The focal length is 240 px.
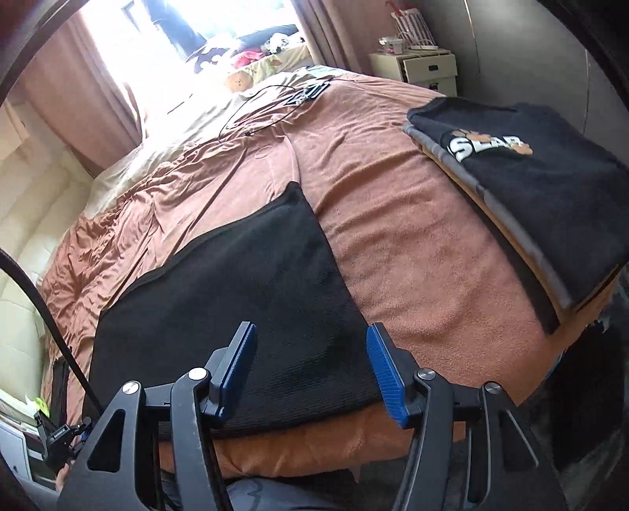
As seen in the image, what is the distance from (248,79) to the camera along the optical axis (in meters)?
1.228

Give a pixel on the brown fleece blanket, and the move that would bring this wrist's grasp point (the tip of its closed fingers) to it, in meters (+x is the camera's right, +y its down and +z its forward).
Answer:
(412, 251), offset (0.127, -0.056, 0.161)

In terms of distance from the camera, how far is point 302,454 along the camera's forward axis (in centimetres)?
20.9

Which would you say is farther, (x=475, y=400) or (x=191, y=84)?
(x=191, y=84)

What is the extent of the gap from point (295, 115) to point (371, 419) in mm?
714

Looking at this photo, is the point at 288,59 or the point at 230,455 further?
the point at 288,59

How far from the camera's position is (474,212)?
0.913ft

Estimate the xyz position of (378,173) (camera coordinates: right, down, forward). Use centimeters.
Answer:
(11.7, -16.2, 39.4)

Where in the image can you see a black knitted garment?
[236,291]

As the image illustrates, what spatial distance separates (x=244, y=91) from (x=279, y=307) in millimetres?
1589

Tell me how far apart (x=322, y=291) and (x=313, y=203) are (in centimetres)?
17.8

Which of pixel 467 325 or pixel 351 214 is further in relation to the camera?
pixel 351 214

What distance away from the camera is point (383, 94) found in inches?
21.99

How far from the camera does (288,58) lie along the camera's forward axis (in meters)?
1.180

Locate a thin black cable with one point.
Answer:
[247, 134]

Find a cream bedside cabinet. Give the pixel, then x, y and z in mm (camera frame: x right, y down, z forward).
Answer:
[421,70], at (637, -1131, 969)

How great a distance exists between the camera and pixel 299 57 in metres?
1.145

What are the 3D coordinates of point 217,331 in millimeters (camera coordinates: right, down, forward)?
(-134, 93, 333)

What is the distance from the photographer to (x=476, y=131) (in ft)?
0.927

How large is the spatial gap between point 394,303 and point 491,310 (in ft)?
0.375

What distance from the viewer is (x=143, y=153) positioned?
3.544 feet
